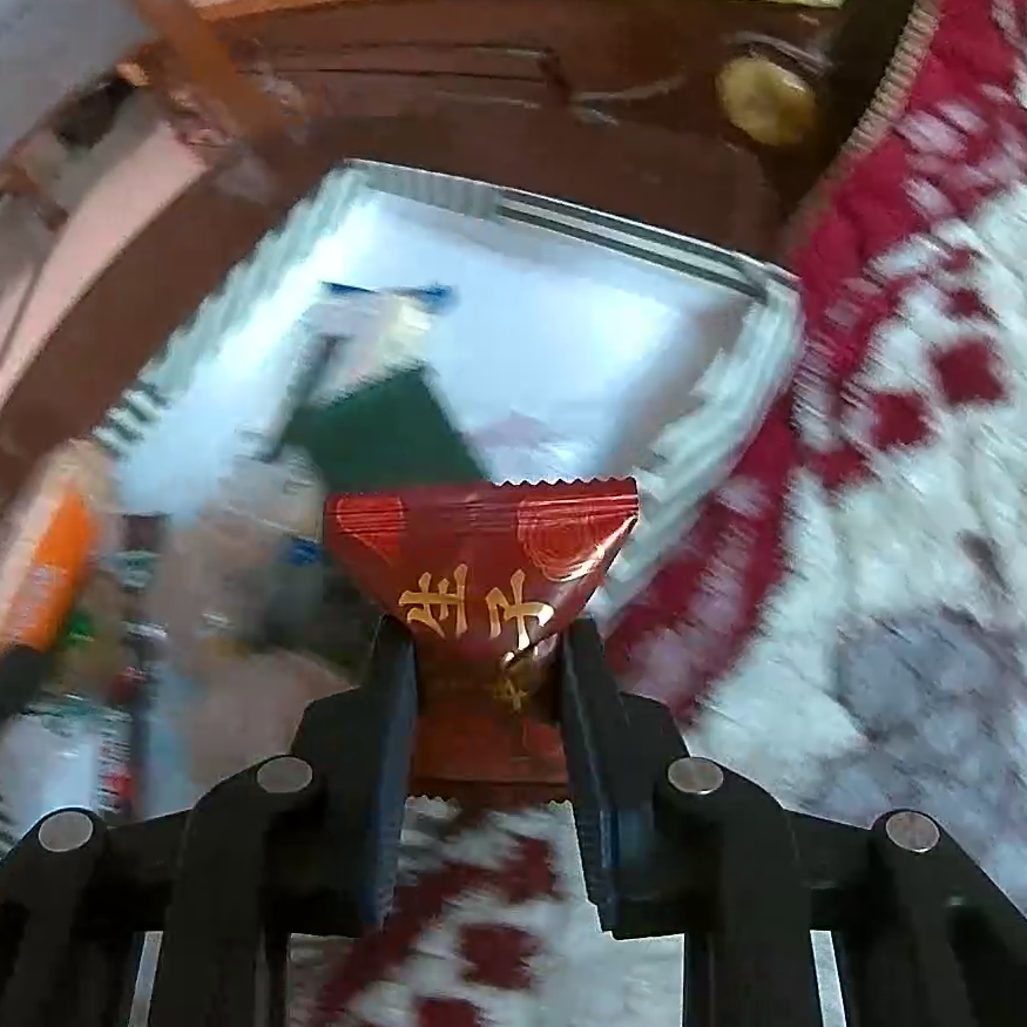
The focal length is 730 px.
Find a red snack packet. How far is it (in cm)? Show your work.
Position in the image: (488, 574)
Endpoints: (479, 485), (491, 802)
Apparent size = sqrt((491 - 479)^2 + (802 - 485)^2) = 317 px
Real size: about 5.1 cm
Distance from the camera = focal length * real size / apparent size = 730 * 5.1 / 317 = 11.7 cm
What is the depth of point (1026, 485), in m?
0.18
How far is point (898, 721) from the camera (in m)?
0.16
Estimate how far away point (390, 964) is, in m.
0.19
